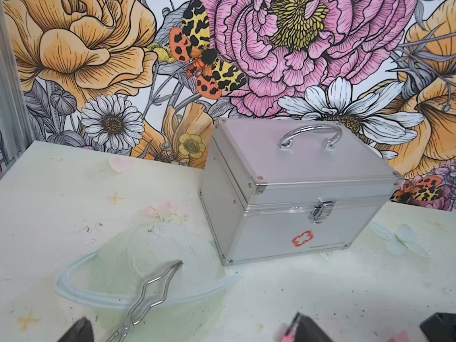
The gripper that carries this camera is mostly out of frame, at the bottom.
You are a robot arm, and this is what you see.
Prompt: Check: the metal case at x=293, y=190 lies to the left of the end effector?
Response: No

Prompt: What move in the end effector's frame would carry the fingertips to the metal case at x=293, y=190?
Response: Right 130mm, down 75mm, forward 241mm

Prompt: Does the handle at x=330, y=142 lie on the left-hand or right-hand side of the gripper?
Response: Right

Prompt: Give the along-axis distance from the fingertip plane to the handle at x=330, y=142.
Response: 332mm

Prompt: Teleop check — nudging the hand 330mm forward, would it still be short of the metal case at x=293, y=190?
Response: No

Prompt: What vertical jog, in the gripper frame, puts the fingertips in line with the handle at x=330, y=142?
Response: Down 46mm

